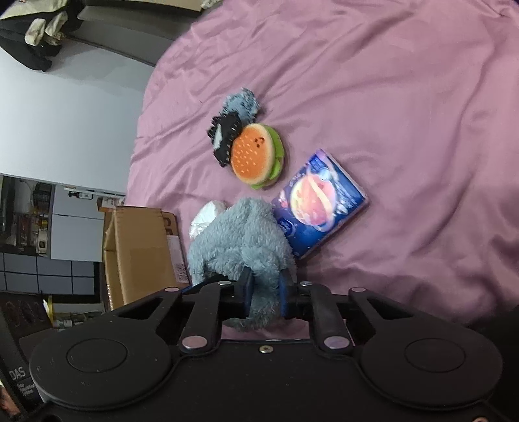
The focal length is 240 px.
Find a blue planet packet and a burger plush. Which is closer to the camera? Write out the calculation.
Blue planet packet: pixel (321, 198), depth: about 16.6 cm
Burger plush: pixel (256, 153), depth: about 19.8 cm
Compare the depths: 16.6 < 19.8
Closer: blue planet packet
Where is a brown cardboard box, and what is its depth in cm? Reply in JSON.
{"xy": [139, 258], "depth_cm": 27.8}
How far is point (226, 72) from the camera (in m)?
0.31
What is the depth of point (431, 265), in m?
0.12
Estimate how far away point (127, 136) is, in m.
1.32
